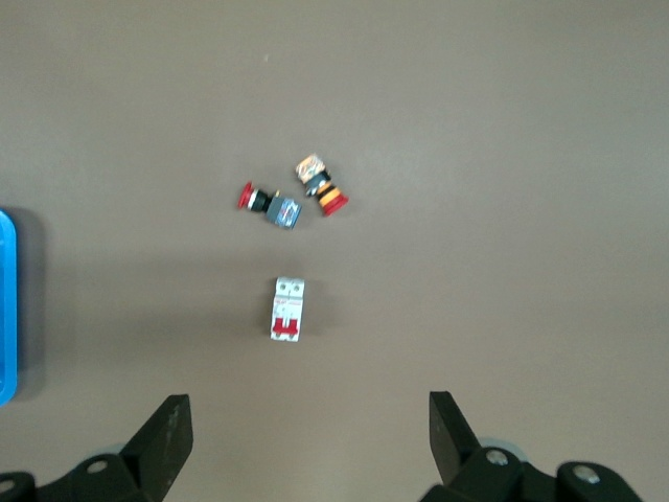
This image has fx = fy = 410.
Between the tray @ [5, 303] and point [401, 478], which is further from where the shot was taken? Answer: Point [401, 478]
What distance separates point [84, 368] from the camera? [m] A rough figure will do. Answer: 0.55m
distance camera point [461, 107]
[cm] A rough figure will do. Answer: 55cm
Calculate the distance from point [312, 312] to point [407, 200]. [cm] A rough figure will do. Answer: 20cm
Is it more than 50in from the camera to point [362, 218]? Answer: No
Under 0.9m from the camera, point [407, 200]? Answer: Yes
